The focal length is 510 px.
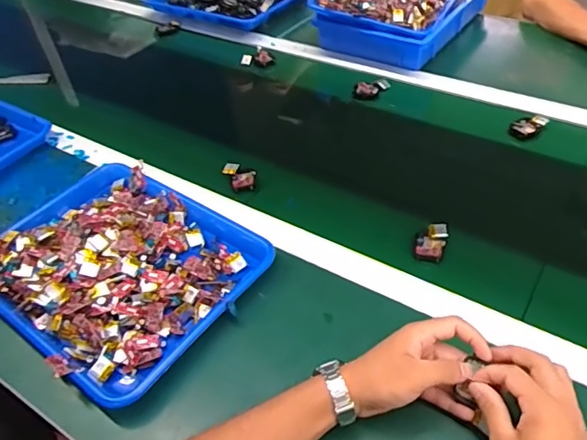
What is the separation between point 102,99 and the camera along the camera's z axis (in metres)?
1.697

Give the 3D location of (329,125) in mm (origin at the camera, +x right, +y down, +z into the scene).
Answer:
(104, -275, 1468)

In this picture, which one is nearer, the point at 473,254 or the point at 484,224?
the point at 473,254

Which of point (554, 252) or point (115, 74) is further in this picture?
point (115, 74)

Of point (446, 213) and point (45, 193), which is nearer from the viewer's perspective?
point (45, 193)

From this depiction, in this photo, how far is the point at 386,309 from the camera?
0.553 m

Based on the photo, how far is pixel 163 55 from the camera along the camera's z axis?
177.1 centimetres

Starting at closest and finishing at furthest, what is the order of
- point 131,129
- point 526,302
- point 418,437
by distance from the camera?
1. point 418,437
2. point 526,302
3. point 131,129

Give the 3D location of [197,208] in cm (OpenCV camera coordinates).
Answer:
(-12.5, -1.5, 67.3)

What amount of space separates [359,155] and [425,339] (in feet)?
3.430

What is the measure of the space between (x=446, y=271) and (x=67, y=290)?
0.432 meters

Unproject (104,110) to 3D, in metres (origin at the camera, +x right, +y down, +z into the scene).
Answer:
(-0.627, -0.365, 1.729)

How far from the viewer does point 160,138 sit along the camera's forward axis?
2049 mm

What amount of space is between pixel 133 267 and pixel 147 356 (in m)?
0.125

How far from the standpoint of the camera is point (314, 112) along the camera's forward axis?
145.3cm

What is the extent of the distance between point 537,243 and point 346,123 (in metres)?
0.598

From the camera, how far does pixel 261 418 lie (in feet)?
1.405

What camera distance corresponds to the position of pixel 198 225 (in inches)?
25.91

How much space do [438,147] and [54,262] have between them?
1016 millimetres

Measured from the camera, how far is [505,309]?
1.793 feet

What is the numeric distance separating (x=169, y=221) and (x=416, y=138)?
87.3 centimetres

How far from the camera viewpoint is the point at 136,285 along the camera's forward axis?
0.597 meters

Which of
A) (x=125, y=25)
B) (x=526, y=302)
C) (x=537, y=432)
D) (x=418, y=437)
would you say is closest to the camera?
(x=537, y=432)
